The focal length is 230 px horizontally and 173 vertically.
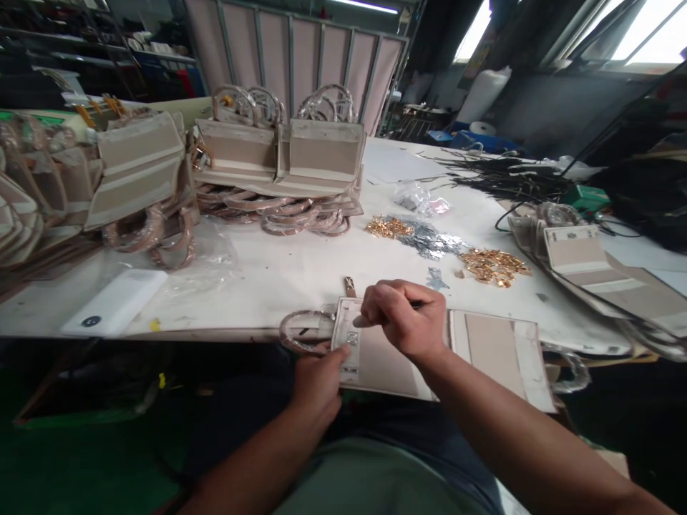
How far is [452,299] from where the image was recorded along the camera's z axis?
48.9 cm

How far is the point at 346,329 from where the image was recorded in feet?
1.272

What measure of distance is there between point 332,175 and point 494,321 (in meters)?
0.569

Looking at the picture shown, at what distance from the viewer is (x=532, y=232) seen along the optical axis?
27.18 inches

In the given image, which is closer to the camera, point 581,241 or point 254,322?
point 254,322

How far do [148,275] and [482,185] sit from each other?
4.344ft

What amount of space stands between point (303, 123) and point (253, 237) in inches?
15.10

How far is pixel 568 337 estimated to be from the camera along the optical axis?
0.450 meters

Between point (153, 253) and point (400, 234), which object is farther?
point (400, 234)

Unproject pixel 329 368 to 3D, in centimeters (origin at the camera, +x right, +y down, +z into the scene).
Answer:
(-1.9, 20.1, 30.2)

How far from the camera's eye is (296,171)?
62.1 centimetres

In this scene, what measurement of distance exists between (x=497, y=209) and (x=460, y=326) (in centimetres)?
75.2

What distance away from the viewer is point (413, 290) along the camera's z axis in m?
0.225

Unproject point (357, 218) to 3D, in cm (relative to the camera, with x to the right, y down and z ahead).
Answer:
(4.1, -15.4, 67.7)

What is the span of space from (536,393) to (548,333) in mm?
155

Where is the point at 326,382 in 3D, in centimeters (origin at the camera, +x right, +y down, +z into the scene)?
(-2.2, 21.3, 28.7)

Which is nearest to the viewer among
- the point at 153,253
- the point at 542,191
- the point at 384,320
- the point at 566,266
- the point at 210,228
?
the point at 384,320

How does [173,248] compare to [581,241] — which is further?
[581,241]

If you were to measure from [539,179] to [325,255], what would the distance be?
51.77 inches

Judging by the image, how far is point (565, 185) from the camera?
115.1cm

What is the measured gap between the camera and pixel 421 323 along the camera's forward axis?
0.209m

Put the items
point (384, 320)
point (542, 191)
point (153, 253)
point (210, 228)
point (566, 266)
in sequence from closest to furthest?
point (384, 320) → point (153, 253) → point (210, 228) → point (566, 266) → point (542, 191)

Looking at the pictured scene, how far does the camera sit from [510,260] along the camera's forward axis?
0.626 metres
